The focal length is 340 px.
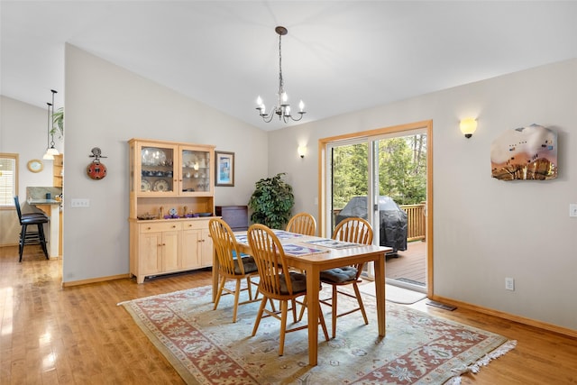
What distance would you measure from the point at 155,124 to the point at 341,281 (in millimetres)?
3651

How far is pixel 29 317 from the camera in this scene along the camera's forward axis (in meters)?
3.23

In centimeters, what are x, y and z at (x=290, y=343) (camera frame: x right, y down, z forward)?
(2, 120, 270)

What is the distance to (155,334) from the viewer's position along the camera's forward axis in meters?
2.88

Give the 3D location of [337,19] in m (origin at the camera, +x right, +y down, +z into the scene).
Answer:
(0.42, -1.47, 2.89)

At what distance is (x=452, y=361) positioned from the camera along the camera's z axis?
95.1 inches

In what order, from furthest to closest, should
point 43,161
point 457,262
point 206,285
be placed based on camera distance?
point 43,161, point 206,285, point 457,262

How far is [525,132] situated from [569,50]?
70cm

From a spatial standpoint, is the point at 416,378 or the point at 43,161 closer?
the point at 416,378

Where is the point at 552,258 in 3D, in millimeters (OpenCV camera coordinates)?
(2301, 574, 2957)

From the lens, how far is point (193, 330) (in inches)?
116

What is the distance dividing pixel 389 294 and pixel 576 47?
9.45 ft

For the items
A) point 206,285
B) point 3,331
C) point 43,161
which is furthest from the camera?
point 43,161

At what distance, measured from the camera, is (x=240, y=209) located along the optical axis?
5605 mm

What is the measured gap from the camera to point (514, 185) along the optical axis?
3.18 meters

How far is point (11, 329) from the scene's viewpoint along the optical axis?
2.96m

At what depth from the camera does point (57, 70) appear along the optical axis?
199 inches

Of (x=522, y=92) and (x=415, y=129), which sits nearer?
(x=522, y=92)

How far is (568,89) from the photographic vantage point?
2.86m

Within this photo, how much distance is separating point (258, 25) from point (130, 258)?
352 centimetres

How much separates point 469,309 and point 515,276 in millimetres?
582

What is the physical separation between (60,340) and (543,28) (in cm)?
449

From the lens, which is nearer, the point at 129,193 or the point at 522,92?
the point at 522,92
